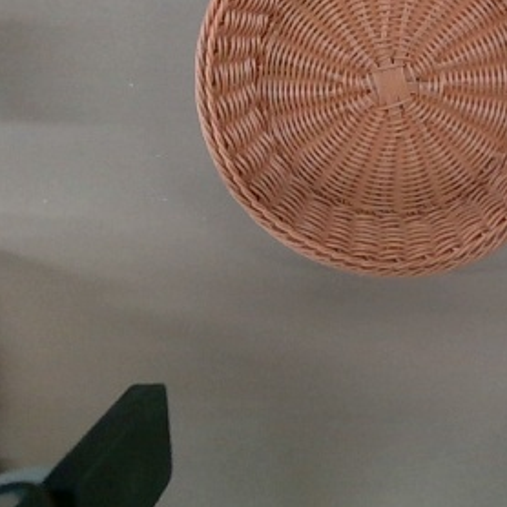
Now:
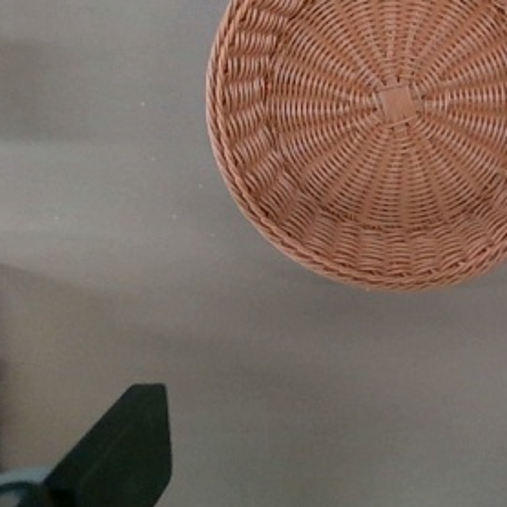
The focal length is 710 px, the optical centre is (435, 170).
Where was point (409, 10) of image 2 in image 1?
out of view
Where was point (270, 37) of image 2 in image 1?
[261, 17]
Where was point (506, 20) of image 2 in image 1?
[503, 1]
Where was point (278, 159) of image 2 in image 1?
[270, 142]
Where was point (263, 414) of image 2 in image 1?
[255, 400]
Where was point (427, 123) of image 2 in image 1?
[422, 105]
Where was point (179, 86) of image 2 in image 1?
[169, 67]
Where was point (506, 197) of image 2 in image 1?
[502, 182]
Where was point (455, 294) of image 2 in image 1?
[449, 280]
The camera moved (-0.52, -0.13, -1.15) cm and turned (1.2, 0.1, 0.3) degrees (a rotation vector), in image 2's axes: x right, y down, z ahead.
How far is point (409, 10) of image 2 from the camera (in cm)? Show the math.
Same point in image 1: out of view, so can't triangulate
Depth ≈ 57.2 cm
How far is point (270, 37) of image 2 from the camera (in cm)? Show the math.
Same point in image 1: (261, 17)
Lens distortion: small
Corrected for the turn = (261, 17) rotated by (-1.2, -0.1, -0.3) degrees = (260, 33)
Parallax in x = 260 - 270 = -10 px
Pixels from centre = 260 - 435 = -175 px
Depth = (focal length × move right - pixels from centre × move ahead) / parallax = (710 × (-0.52) - (-175) × (-1.15)) / (-10) = (-369.2 - 201.25) / (-10) = -570.45 / (-10) = 57.0 cm
